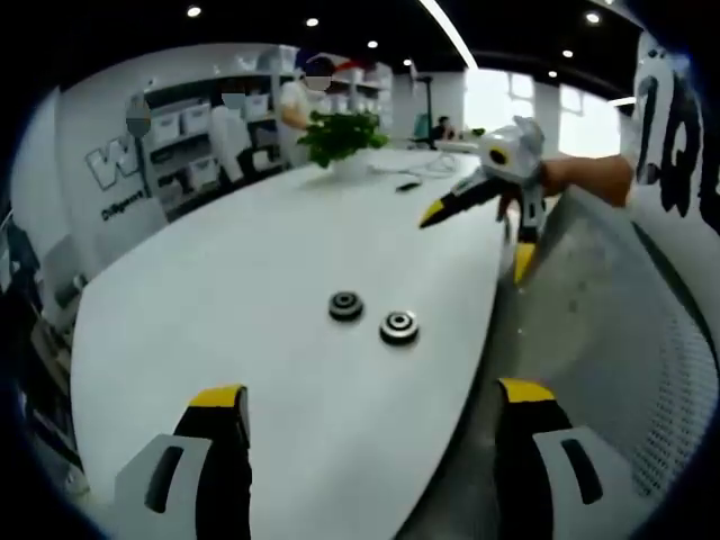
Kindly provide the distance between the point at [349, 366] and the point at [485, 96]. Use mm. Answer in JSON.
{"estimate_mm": 5046}
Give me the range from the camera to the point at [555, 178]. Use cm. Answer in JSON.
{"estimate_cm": 22.6}
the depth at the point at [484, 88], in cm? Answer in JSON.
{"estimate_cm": 305.0}
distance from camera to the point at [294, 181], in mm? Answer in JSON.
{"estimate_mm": 1018}
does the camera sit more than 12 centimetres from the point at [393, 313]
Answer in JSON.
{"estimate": true}
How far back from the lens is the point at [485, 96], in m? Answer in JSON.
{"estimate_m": 3.127}
